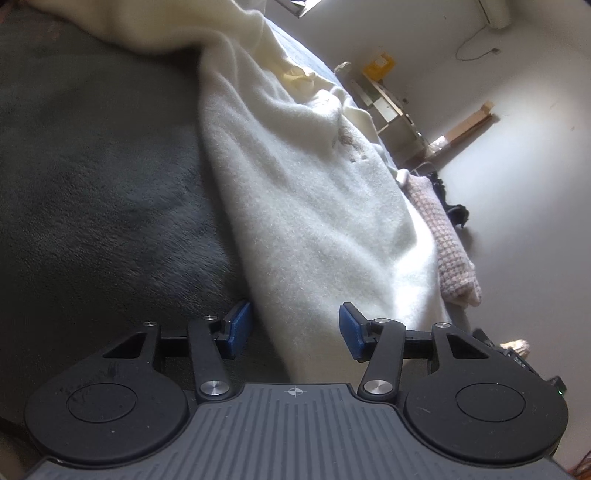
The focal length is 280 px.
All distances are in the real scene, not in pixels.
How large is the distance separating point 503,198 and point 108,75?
1.902 m

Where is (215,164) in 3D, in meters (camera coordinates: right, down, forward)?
(-0.054, -0.051, 0.172)

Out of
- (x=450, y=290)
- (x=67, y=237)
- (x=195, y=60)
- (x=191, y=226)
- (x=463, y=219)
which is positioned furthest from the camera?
(x=463, y=219)

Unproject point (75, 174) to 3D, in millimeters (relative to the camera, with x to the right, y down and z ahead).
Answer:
(-99, -30, 91)

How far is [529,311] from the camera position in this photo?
3.665 feet

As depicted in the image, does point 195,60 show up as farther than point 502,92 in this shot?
No

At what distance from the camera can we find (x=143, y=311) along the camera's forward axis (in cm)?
10.3

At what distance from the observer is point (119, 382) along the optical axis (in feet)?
0.183

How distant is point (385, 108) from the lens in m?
1.722

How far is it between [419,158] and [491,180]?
569mm

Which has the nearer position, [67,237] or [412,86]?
[67,237]

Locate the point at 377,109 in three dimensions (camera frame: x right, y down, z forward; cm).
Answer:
(57.7, -95.1, 177.3)

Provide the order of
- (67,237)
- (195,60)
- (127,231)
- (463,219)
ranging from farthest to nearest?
(463,219), (195,60), (127,231), (67,237)

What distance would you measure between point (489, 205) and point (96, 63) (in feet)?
6.234

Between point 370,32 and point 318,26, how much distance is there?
0.424 m

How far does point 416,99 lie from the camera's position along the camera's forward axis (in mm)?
2029

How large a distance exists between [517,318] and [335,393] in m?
1.713

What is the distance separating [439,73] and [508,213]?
4.749ft

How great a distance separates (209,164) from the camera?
0.567 ft

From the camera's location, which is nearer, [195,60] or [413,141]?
[195,60]

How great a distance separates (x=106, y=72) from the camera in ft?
0.425

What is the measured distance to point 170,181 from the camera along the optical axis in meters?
0.141

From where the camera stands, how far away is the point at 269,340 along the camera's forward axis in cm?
13.9
